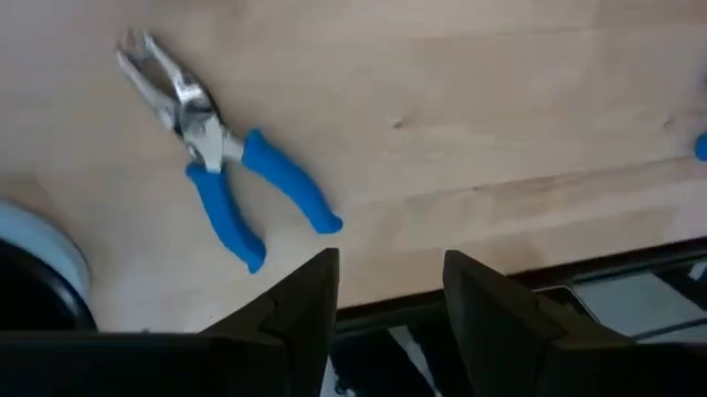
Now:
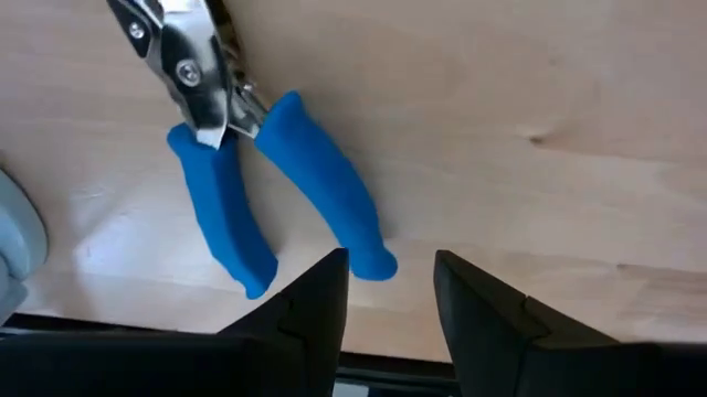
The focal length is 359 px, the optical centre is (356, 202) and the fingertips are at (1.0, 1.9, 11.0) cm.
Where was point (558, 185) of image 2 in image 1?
[419, 148]
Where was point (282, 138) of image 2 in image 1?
[257, 154]
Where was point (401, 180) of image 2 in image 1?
[329, 168]
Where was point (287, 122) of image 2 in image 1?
[257, 145]
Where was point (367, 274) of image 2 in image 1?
[324, 230]
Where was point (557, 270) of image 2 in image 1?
[438, 202]
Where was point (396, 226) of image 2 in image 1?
[335, 198]
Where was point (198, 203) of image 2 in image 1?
[211, 211]
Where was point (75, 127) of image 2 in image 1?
[108, 182]
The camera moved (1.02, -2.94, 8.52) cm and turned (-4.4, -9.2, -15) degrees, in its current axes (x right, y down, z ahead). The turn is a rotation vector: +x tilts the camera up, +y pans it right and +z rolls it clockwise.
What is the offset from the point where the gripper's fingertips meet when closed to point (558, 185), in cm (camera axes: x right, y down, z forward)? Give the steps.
Same point in image 1: (419, 148)
Lens distortion: small
With the camera's turn undone = (419, 148) rotated by (4.4, 9.2, 15) degrees = (498, 144)
Parallax in x = 498 − 558 = -60 px
Pixels from centre = 498 − 356 = 142 px
Depth = (focal length × move right − pixels from centre × move ahead) / parallax = (359 × 1.02 − 142 × 8.52) / (-60) = (366.18 − 1209.84) / (-60) = -843.66 / (-60) = 14.1 cm
Right of the camera = (x − centre x) × depth / focal length = (558 − 356) × 14.1 / 359 = 7.9 cm
Down from the camera = (y − centre y) × depth / focal length = (185 − 202) × 14.1 / 359 = -0.7 cm
From the fingertips = (right, down, depth) − fingertips = (7.9, -0.7, 14.1) − (1.0, 1.9, 11.0) = (6.9, -2.6, 3.1) cm
Between the fingers? no
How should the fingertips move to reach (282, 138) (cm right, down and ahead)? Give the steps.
Same point in image 1: (257, 154)
Lens distortion: small
With the camera's turn undone = (257, 154) rotated by (4.4, 9.2, 15) degrees = (334, 111)
Parallax in x = 334 − 282 = 52 px
Pixels from centre = 334 − 356 = -22 px
Depth = (focal length × move right − pixels from centre × move ahead) / parallax = (359 × 1.02 − (-22) × 8.52) / 52 = (366.18 − (-187.44)) / 52 = 553.62 / 52 = 10.6 cm
Right of the camera = (x − centre x) × depth / focal length = (282 − 356) × 10.6 / 359 = -2.2 cm
Down from the camera = (y − centre y) × depth / focal length = (138 − 202) × 10.6 / 359 = -1.9 cm
From the fingertips = (right, down, depth) − fingertips = (-2.2, -1.9, 10.6) − (1.0, 1.9, 11.0) = (-3.2, -3.8, -0.4) cm
Between the fingers? no
